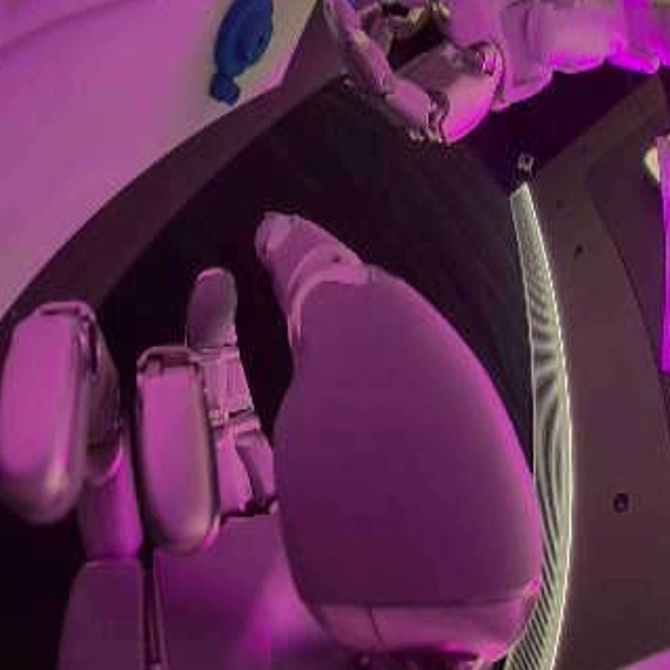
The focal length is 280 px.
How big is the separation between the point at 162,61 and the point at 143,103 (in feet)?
0.079

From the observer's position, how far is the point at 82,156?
10.2cm

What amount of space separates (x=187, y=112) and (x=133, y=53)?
87 millimetres

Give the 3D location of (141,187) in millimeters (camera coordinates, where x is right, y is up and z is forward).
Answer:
(-158, 101, 189)

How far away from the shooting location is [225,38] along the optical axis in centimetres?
14.9

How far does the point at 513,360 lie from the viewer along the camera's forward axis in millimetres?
1487

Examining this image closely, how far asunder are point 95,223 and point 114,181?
0.112 ft

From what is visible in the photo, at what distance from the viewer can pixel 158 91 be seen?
0.131m

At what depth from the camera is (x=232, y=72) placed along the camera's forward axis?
0.174 m

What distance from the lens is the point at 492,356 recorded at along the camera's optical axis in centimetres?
138.2

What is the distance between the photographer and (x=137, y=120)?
0.129 m

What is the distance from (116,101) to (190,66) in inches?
2.49

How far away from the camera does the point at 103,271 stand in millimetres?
192

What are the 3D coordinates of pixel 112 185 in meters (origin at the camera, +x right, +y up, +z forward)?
(-0.145, 0.082, 0.141)

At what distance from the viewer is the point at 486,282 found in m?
1.530

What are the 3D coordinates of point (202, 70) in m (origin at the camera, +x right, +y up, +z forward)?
(-0.091, 0.158, 0.159)
